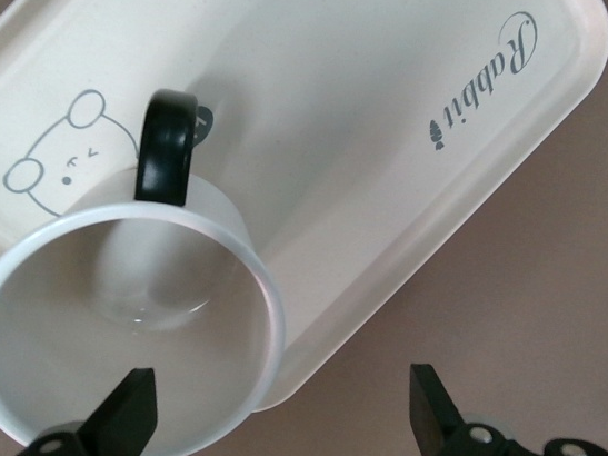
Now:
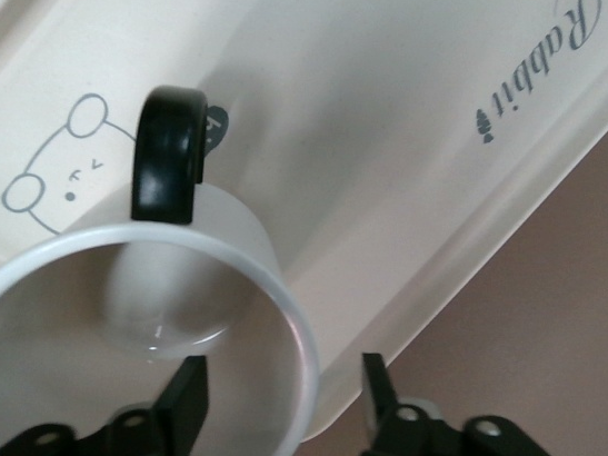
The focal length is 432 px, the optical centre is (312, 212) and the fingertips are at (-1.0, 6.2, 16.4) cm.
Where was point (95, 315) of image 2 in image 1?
[86, 288]
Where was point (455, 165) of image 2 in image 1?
[410, 167]
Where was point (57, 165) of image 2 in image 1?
[56, 151]
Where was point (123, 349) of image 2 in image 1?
[111, 321]
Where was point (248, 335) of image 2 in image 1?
[225, 308]
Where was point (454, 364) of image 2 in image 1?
[404, 343]
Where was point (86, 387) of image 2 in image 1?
[81, 349]
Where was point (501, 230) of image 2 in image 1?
[447, 226]
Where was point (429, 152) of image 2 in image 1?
[388, 156]
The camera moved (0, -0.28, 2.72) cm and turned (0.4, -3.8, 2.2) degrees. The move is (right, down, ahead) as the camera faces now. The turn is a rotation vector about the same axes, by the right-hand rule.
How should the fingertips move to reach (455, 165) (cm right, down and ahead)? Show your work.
Match in image 1: (410, 167)
Lens distortion: small
Corrected for the turn = (410, 167) rotated by (-0.4, 3.8, -2.2) degrees = (439, 165)
Disparity in x = 439 - 455 = -16 px
Pixels from centre = 439 - 312 = 127 px
Depth = (focal length * move right - pixels from centre * move ahead) / disparity = (432 * 0 - 127 * 2.72) / (-16) = (0 - 345.44) / (-16) = -345.44 / (-16) = 21.6 cm
Right of the camera = (x - centre x) * depth / focal length = (455 - 312) * 21.6 / 432 = 7.2 cm
Down from the camera = (y - centre y) * depth / focal length = (165 - 212) * 21.6 / 432 = -2.4 cm
From the fingertips = (right, down, depth) - fingertips = (7.2, -2.4, 21.6) - (-1.0, 6.2, 16.4) = (8.2, -8.6, 5.2) cm
Between the fingers? no
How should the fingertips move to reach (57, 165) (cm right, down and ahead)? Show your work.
Match in image 1: (56, 151)
Lens distortion: small
Corrected for the turn = (56, 151) rotated by (-0.4, 3.8, -2.2) degrees = (92, 165)
Disparity in x = 92 - 57 = 35 px
Pixels from centre = 92 - 312 = -220 px
Depth = (focal length * move right - pixels from centre * move ahead) / disparity = (432 * 0 - (-220) * 2.72) / 35 = (0 - (-598.4)) / 35 = 598.4 / 35 = 17.1 cm
Right of the camera = (x - centre x) * depth / focal length = (57 - 312) * 17.1 / 432 = -10.1 cm
Down from the camera = (y - centre y) * depth / focal length = (165 - 212) * 17.1 / 432 = -1.9 cm
From the fingertips = (right, down, depth) - fingertips = (-10.1, -1.9, 17.1) - (-1.0, 6.2, 16.4) = (-9.1, -8.1, 0.7) cm
Between the fingers? no
